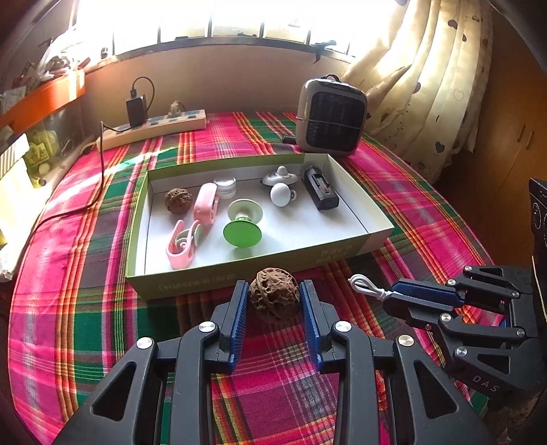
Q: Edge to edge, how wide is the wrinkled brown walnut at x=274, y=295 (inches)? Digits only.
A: 1.0
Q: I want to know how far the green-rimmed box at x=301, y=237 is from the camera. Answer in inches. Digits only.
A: 8.3
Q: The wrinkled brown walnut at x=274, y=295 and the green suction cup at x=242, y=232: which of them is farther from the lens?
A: green suction cup
